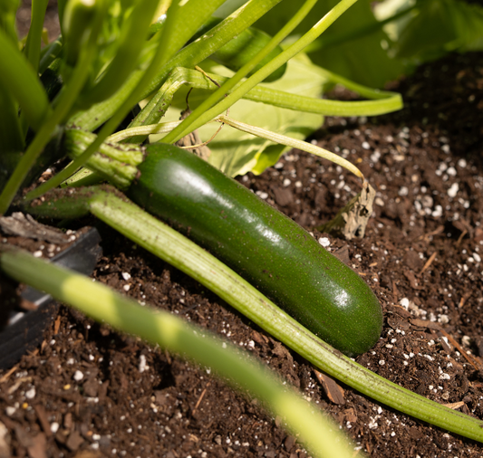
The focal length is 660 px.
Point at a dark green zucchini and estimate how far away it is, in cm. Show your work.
Pixel: (260, 247)
Edge pixels: (144, 160), (378, 336)
Size in pixels = √((378 - 144)² + (336 - 160)²) = 293 px
Actual size ≈ 18.0 cm
Distance = focal length · actual size / size in pixels = 660 · 18.0 / 293 = 40.5 cm
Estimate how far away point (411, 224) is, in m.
0.56
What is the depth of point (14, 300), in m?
0.36
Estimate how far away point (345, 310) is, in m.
0.41
